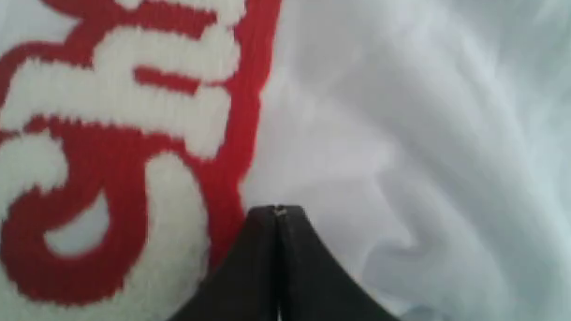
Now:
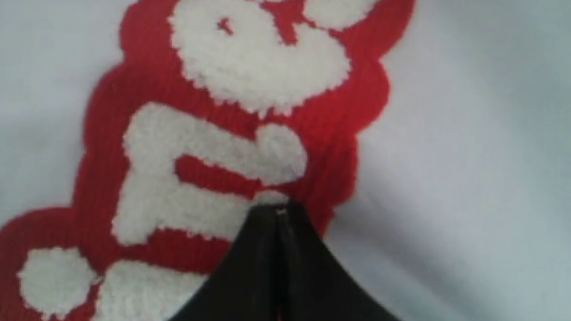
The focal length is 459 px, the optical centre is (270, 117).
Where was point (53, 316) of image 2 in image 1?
out of view
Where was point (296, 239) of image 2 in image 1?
on the gripper
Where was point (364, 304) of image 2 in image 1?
on the gripper
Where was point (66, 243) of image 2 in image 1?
out of view
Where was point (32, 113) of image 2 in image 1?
out of view
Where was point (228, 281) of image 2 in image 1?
on the gripper
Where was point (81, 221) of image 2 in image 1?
out of view
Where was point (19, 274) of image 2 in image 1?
out of view
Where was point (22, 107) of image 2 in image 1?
out of view
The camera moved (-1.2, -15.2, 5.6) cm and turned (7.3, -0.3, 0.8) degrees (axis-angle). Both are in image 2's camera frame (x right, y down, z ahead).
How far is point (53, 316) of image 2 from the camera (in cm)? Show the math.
Match in image 1: out of view, so can't triangulate
Depth ≈ 11.3 cm
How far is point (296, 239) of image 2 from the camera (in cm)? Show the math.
Match in image 1: it moves with the camera, so can't triangulate
Depth ≈ 9.6 cm
